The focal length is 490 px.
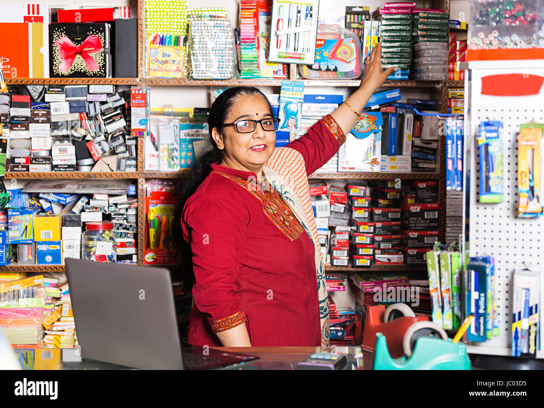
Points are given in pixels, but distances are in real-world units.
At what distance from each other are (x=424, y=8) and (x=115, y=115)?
208cm

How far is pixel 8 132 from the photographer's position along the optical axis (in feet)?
9.77

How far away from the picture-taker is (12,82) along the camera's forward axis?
292 cm

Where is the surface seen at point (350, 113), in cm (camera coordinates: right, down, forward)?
(38, -44, 235)

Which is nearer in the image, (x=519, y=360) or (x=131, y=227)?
(x=519, y=360)

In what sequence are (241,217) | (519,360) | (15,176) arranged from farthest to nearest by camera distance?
(15,176)
(241,217)
(519,360)

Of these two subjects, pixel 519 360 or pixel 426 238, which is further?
pixel 426 238

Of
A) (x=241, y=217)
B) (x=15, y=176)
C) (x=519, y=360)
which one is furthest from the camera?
(x=15, y=176)

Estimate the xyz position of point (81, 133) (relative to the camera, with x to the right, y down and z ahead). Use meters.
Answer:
(-1.19, -0.44, 3.02)

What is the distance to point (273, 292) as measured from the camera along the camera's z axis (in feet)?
5.91

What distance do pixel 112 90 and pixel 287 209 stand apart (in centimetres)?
163

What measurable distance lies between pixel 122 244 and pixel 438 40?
233 cm

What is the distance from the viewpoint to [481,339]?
4.31 feet

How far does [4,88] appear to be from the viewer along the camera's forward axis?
2.39 metres

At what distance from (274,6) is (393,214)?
1481mm

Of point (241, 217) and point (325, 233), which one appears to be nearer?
point (241, 217)

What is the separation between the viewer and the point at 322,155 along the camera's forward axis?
2.38 m

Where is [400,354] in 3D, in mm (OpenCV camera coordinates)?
(319, 375, 1211)

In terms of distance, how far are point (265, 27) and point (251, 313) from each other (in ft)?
6.35

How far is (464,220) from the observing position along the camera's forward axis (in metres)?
1.38

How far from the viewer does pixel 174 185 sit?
313cm

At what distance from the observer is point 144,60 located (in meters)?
2.96

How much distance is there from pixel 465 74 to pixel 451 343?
759 millimetres
